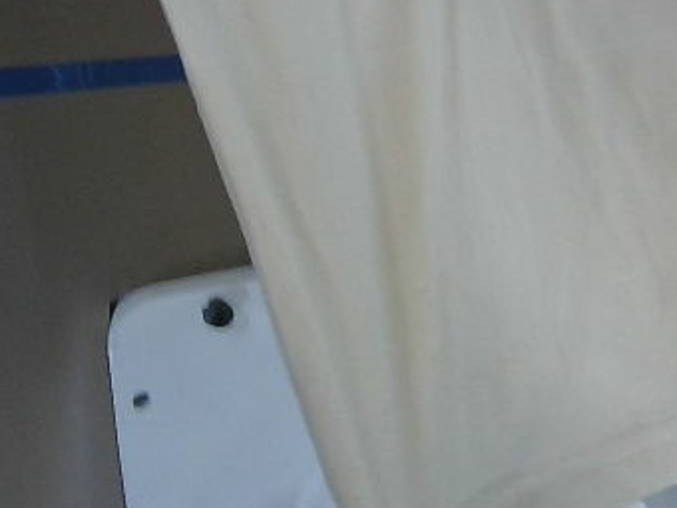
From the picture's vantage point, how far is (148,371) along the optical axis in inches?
15.11

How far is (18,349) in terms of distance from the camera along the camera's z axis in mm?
364

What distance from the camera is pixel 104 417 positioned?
38.5cm

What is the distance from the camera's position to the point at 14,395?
1.210ft

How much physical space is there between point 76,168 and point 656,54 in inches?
8.80

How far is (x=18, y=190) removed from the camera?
0.345m

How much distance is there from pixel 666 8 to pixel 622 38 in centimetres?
2.5

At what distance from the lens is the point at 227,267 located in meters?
0.386

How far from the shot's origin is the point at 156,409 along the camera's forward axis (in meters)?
0.390

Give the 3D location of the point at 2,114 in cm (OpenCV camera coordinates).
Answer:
(-12.2, -5.1, 33.4)

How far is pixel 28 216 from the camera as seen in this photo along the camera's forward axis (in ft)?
1.145

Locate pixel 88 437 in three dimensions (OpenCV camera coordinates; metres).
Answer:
(-0.102, 0.074, 0.385)

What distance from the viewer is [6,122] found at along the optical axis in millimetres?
335

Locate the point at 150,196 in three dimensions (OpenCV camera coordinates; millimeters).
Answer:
(-74, -23, 365)
